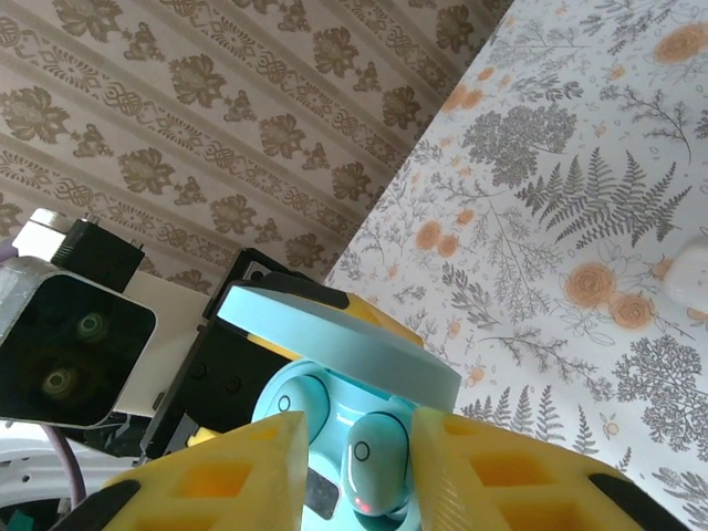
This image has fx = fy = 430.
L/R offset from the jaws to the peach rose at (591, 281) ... right by 20 cm
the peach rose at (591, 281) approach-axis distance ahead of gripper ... 26 cm
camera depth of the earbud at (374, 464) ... 9 cm
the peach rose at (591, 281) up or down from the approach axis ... down
